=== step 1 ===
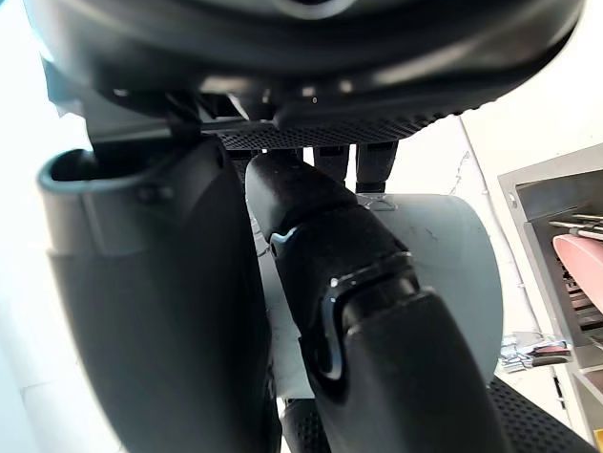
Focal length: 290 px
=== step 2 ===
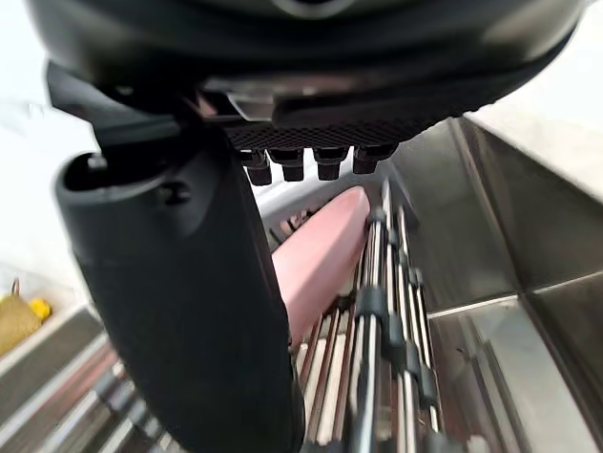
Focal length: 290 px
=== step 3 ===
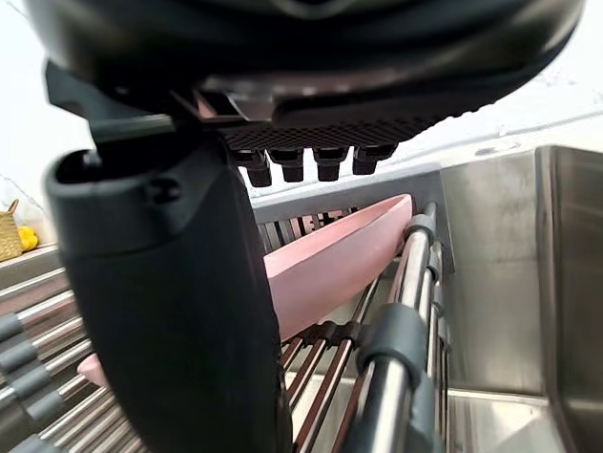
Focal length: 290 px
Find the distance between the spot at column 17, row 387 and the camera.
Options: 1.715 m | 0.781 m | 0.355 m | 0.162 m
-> 0.162 m
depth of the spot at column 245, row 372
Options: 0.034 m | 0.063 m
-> 0.063 m
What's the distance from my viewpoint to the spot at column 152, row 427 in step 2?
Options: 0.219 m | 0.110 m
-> 0.219 m
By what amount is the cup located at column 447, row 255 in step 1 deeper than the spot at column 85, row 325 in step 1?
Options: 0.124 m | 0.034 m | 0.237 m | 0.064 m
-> 0.034 m
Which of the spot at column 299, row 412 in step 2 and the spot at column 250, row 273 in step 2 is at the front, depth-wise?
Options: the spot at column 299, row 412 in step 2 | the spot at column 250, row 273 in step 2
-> the spot at column 250, row 273 in step 2
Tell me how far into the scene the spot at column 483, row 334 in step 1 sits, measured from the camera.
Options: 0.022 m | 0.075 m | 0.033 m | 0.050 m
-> 0.075 m
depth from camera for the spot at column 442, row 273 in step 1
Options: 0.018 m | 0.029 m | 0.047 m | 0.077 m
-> 0.077 m
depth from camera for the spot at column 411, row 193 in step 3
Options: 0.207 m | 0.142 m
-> 0.207 m
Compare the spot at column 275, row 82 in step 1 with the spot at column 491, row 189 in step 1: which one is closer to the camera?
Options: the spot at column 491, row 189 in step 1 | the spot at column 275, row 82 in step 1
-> the spot at column 275, row 82 in step 1
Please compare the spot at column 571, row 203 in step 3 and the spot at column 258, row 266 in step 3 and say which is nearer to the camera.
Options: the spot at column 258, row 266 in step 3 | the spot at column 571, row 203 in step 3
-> the spot at column 258, row 266 in step 3
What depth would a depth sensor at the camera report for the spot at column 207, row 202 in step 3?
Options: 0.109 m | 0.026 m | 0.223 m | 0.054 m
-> 0.054 m
